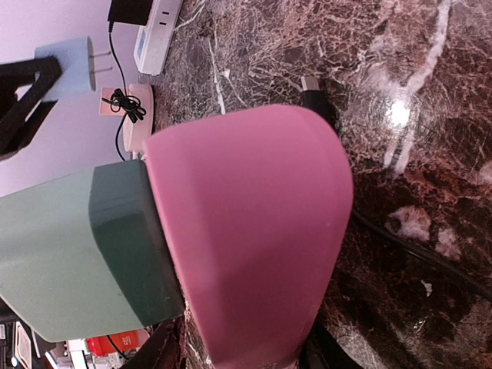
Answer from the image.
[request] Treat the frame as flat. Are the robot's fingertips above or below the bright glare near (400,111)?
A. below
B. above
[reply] A. below
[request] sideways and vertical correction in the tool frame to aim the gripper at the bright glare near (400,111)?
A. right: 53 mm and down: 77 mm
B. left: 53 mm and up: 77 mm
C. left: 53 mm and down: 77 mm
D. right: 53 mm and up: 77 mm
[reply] D. right: 53 mm and up: 77 mm
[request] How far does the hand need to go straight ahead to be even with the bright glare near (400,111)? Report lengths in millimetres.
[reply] 15 mm
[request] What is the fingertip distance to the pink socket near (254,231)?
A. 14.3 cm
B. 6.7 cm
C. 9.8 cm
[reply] B. 6.7 cm
